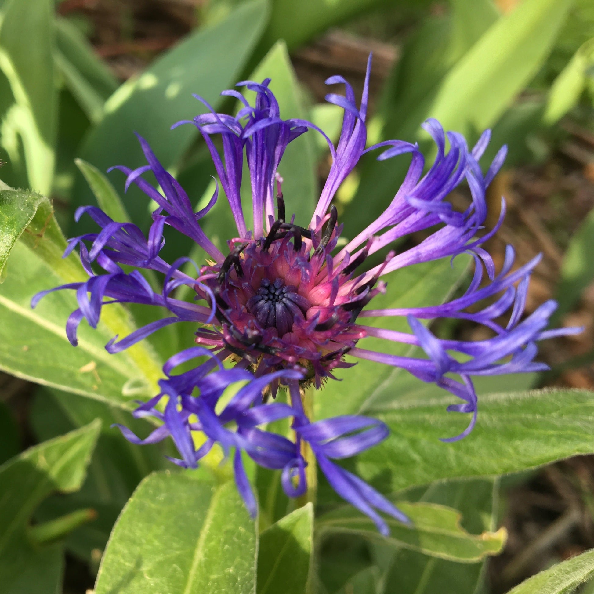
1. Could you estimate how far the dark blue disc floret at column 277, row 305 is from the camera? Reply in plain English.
Estimated at 10.8 centimetres.
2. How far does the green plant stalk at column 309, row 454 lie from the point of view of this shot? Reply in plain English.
11.4 centimetres or so.
